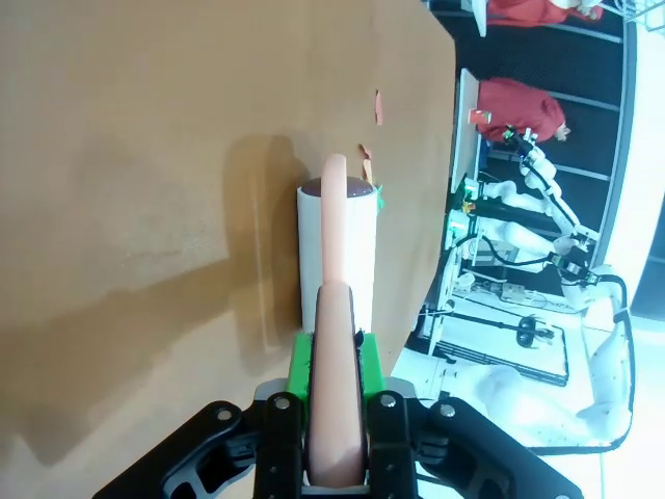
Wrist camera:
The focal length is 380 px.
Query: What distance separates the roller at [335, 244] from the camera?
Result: 6.1 inches from the camera.
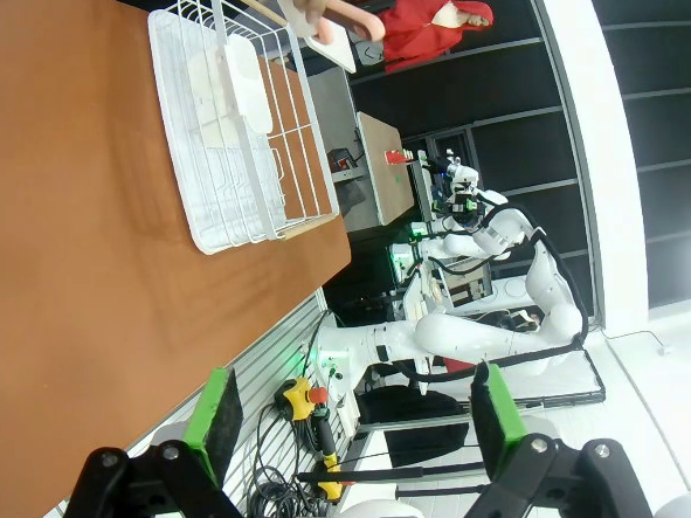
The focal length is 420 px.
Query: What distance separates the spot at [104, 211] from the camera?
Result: 17.9 inches from the camera.
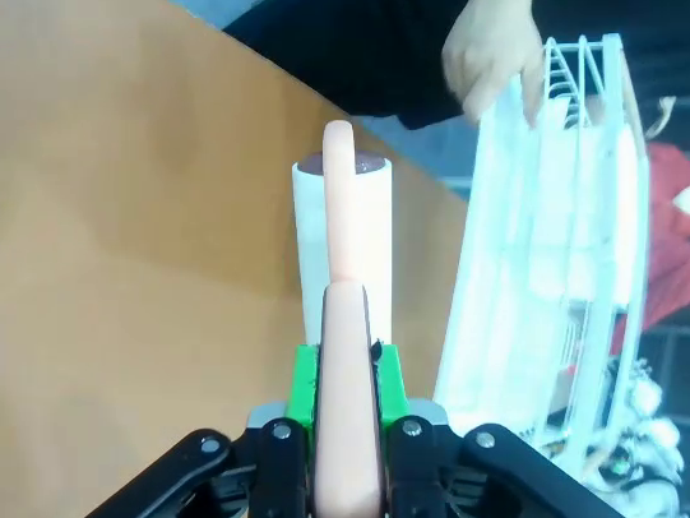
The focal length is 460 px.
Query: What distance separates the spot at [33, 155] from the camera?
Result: 12.9 inches from the camera.
